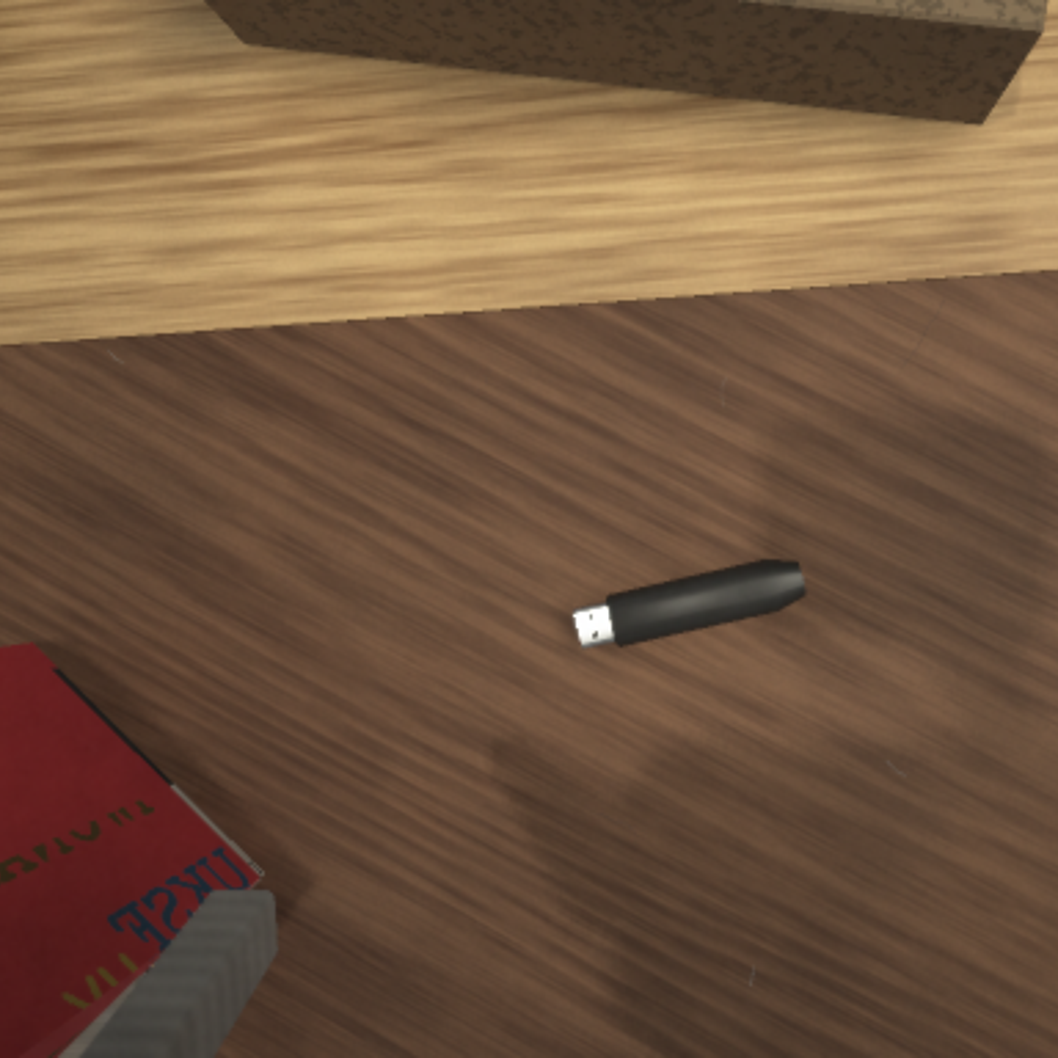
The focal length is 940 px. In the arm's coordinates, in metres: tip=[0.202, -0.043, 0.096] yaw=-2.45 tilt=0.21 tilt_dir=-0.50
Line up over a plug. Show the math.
Plug: at (690, 604)
Spot straight below the gripper: (711, 762)
Offset right in the image ≈ -0.005 m
Offset up in the image ≈ 0.031 m
Image right, in the arm's axes = (cos(yaw), sin(yaw)) = (cos(-2.45), sin(-2.45)) = (-0.770, -0.638)
Image up, in the arm's axes = (-sin(yaw), cos(yaw)) = (0.638, -0.770)
Move = offset right · image right + offset up · image up = -0.005 · (-0.770, -0.638) + 0.031 · (0.638, -0.770) = (0.024, -0.021) m
Goal = tip + move = (0.202, -0.043) + (0.024, -0.021) = (0.226, -0.064) m
Length of the move = √(0.024² + (-0.021)²) = 0.032 m
Lined up to begin with (within 0.02 m)? 0.032 ≥ 0.02, so no
